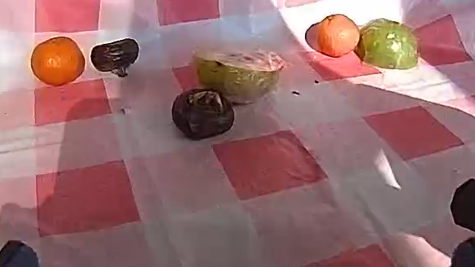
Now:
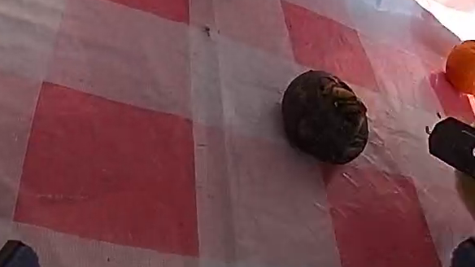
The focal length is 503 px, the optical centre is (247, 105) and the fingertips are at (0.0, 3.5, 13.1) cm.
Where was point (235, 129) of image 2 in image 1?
[152, 152]
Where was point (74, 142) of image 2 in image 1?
[59, 195]
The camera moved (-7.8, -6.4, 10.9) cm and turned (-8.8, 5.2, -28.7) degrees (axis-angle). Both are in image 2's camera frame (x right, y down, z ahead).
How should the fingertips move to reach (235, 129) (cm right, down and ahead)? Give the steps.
Same point in image 1: (152, 152)
Lens distortion: small
Without the rotation = (152, 152) rotated by (8.8, -5.2, 28.7) degrees = (113, 14)
Parallax in x = 113 − 235 = -122 px
Pixels from centre = 113 − 247 = -134 px
Depth = (focal length × move right − pixels from centre × move ahead) / parallax = (503 × (-7.8) − (-134) × 10.9) / (-122) = (-3923.4 − (-1460.6)) / (-122) = -2462.8 / (-122) = 20.2 cm
Right of the camera = (x − centre x) × depth / focal length = (235 − 247) × 20.2 / 503 = -0.5 cm
Down from the camera = (y − centre y) × depth / focal length = (129 − 105) × 20.2 / 503 = 1.0 cm
From the fingertips = (right, down, depth) − fingertips = (-0.5, 1.0, 20.2) − (0.0, 3.5, 13.1) = (-0.5, -2.5, 7.1) cm
Between the fingers? no
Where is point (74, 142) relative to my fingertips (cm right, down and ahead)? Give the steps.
Same point in image 1: (59, 195)
Lens distortion: large, but it has little effect on this depth
Without the rotation = (59, 195) rotated by (8.8, -5.2, 28.7) degrees = (5, 6)
Parallax in y = 6 − 142 = -136 px
Pixels from centre = 6 − 105 = -99 px
Depth = (focal length × move down − pixels from centre × move ahead) / parallax = (503 × (-6.4) − (-99) × 10.9) / (-136) = (-3219.2 − (-1079.1)) / (-136) = -2140.1 / (-136) = 15.7 cm
Right of the camera ≈ -5.6 cm
Down from the camera ≈ 1.2 cm
From the fingertips = (right, down, depth) − fingertips = (-5.6, 1.2, 15.7) − (0.0, 3.5, 13.1) = (-5.6, -2.3, 2.6) cm
Between the fingers? no
